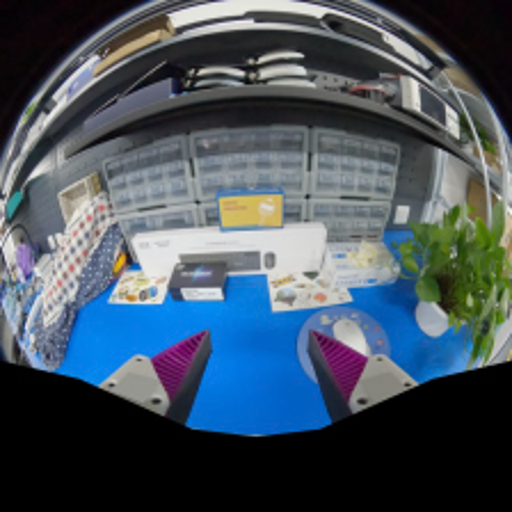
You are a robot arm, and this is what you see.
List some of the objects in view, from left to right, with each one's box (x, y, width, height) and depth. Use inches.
clear plastic drawer cabinet: [103, 135, 91, 78]; 17.5 in
sticker sheet: [110, 272, 59, 32]; 20.7 in
white electronic device: [133, 222, 194, 55]; 19.9 in
small black box: [169, 263, 57, 39]; 18.4 in
clear plastic drawer cabinet: [190, 126, 119, 75]; 16.8 in
yellow and blue box: [217, 187, 66, 44]; 17.4 in
sticker sheet: [267, 272, 85, 41]; 19.5 in
round mouse pad: [297, 306, 94, 76]; 14.1 in
clear plastic drawer cabinet: [309, 199, 82, 43]; 21.0 in
clear plastic drawer cabinet: [311, 128, 89, 71]; 17.1 in
cardboard box: [325, 242, 75, 46]; 18.0 in
white computer mouse: [331, 318, 39, 39]; 14.9 in

